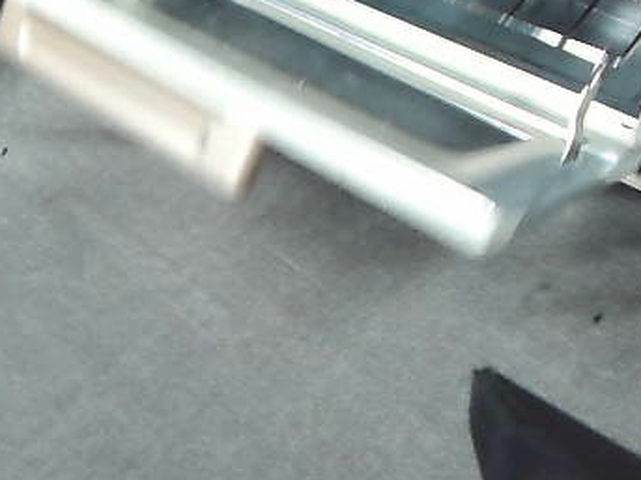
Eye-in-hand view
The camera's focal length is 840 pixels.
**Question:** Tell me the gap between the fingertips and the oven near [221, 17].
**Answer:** around 15.6 in

